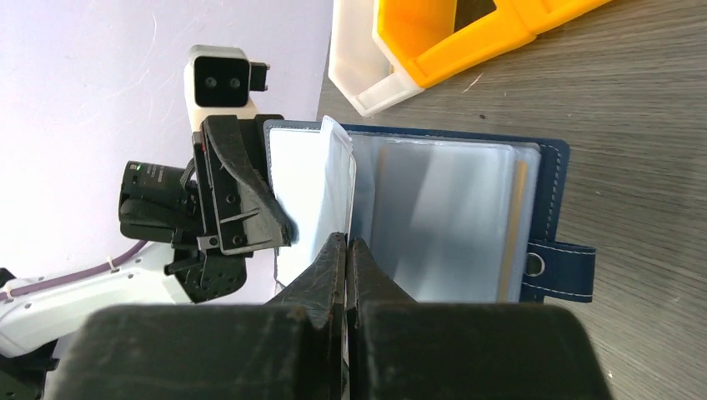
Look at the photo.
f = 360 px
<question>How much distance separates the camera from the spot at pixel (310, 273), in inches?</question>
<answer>3.9 in</answer>
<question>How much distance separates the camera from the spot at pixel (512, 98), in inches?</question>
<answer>10.8 in</answer>
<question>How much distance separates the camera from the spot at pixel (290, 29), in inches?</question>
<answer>27.3 in</answer>
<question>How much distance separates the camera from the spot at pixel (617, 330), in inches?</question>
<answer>7.7 in</answer>
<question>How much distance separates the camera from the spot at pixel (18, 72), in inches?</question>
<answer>22.0 in</answer>
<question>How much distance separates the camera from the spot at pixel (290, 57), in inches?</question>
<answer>27.9 in</answer>
